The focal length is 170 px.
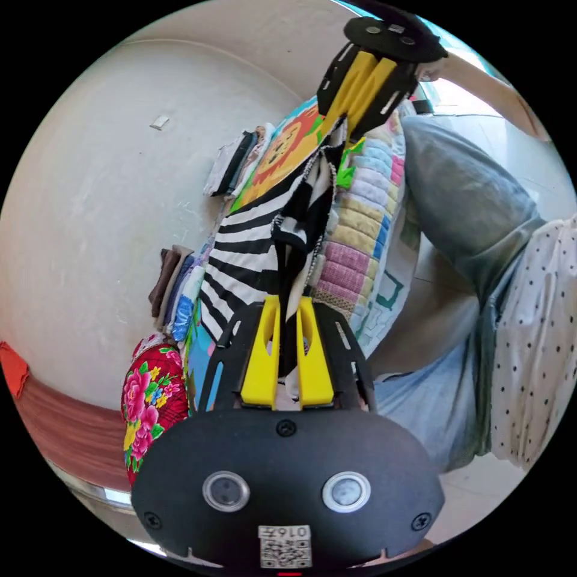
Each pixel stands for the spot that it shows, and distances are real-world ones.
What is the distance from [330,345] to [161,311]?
3.013 feet

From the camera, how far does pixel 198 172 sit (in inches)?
34.17

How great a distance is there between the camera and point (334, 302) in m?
0.270

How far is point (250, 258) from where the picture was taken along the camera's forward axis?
1.284 ft

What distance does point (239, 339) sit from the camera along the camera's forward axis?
8.4 cm

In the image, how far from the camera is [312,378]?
67 mm

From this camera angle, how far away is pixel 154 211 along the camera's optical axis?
78.8 cm

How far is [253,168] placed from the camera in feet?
2.386

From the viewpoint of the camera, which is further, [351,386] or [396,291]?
[396,291]

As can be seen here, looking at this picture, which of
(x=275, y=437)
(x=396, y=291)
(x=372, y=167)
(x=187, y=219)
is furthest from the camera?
(x=187, y=219)

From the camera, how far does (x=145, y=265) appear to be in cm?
84.8

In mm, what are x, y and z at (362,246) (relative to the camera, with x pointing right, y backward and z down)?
(123, -268, -82)

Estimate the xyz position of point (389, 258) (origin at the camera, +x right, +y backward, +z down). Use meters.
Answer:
(0.298, -0.454, -0.107)

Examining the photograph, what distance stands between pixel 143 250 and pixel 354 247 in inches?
47.40

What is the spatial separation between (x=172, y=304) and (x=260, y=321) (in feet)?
2.863

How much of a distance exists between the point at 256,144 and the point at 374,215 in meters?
0.849

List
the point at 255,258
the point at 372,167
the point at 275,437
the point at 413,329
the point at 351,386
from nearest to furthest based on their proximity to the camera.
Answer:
the point at 275,437 < the point at 351,386 < the point at 372,167 < the point at 255,258 < the point at 413,329

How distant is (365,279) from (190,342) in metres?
0.780

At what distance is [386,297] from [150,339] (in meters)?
1.323

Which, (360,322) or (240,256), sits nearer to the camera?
(360,322)

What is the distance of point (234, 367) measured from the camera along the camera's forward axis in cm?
7.0

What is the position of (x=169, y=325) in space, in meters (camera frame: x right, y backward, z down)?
(-0.629, -0.730, 0.160)

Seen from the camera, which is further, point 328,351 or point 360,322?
point 360,322
